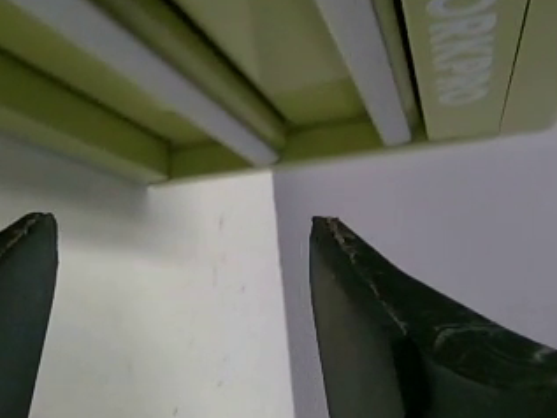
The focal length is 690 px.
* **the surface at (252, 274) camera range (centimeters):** 54.3
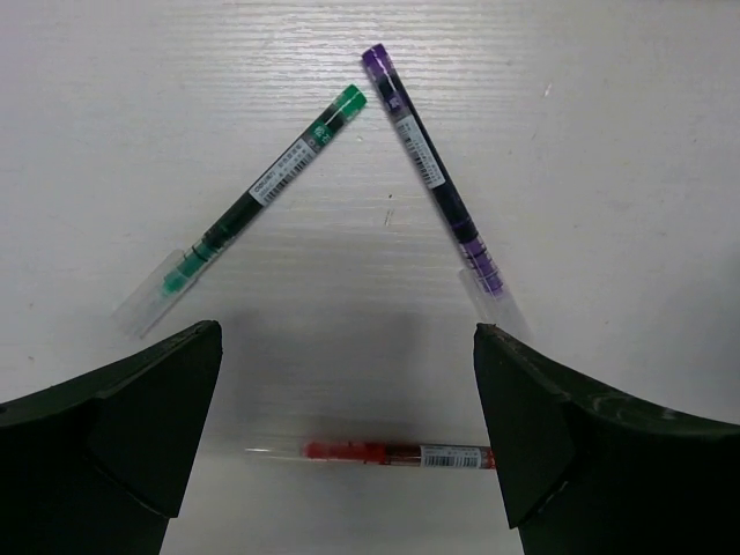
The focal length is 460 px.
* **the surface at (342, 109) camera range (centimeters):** 17.5
